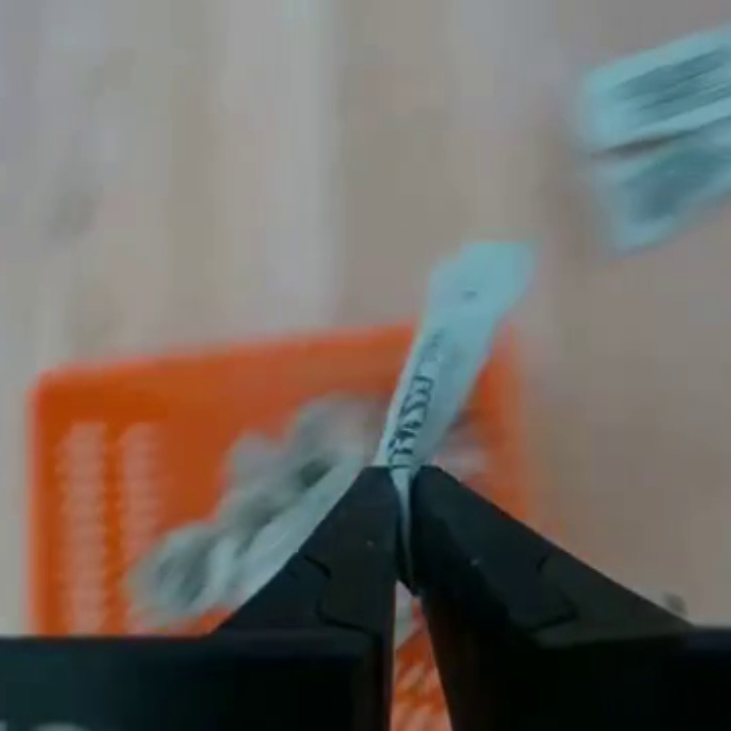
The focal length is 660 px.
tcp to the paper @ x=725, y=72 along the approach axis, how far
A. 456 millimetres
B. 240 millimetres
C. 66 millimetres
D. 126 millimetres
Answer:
D
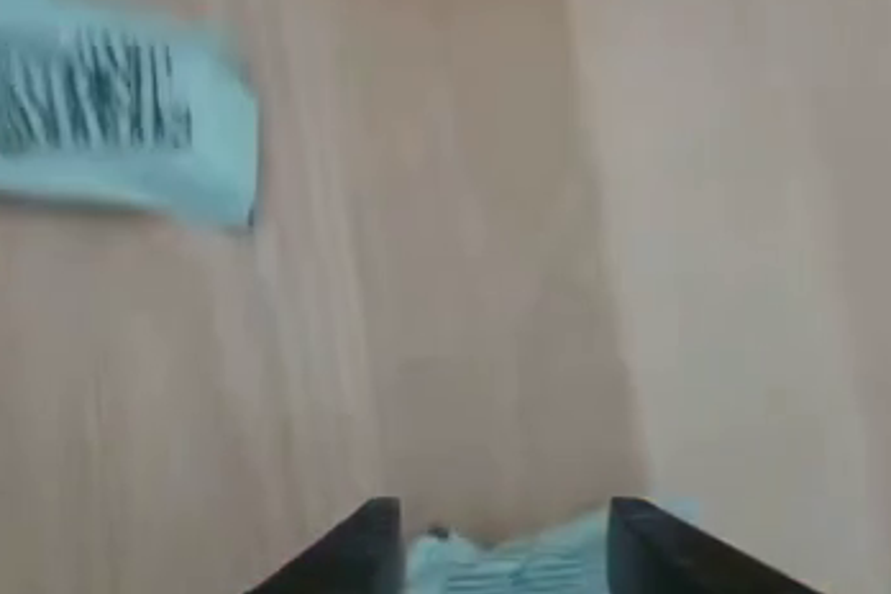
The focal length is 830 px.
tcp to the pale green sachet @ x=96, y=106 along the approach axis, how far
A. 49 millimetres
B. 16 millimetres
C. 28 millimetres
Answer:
A
